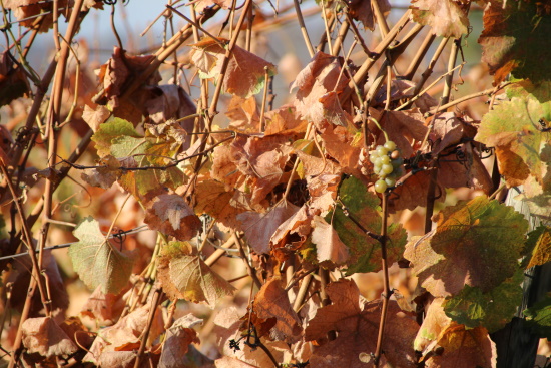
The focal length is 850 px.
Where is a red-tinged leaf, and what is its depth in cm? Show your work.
Position in the image: (469, 247)
Opposite edges: (415, 274), (524, 219)
Size in pixels = √((524 - 415)² + (274 - 219)²) = 122 px
True size ≈ 13.3 cm
Depth = focal length × true size / size in pixels = 850 × 13.3 / 122 = 92.7 cm
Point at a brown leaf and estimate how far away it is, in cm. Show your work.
Position in the image: (236, 70)
Opposite edges: (191, 50), (264, 81)
Size in pixels = √((264 - 191)² + (81 - 50)²) = 79 px
True size ≈ 10.0 cm
Depth = focal length × true size / size in pixels = 850 × 10.0 / 79 = 107.6 cm
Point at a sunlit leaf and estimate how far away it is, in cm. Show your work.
Position in the image: (99, 259)
Opposite edges: (77, 226), (120, 289)
Size in pixels = √((120 - 77)² + (289 - 226)²) = 76 px
True size ≈ 10.3 cm
Depth = focal length × true size / size in pixels = 850 × 10.3 / 76 = 115.2 cm
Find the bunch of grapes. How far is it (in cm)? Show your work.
Position in the image: (386, 165)
Opposite edges: (383, 192), (388, 140)
Size in pixels = √((388 - 383)² + (192 - 140)²) = 52 px
True size ≈ 4.9 cm
Depth = focal length × true size / size in pixels = 850 × 4.9 / 52 = 80.1 cm
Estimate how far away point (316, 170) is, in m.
0.954
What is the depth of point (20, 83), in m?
1.447
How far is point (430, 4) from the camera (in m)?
0.909
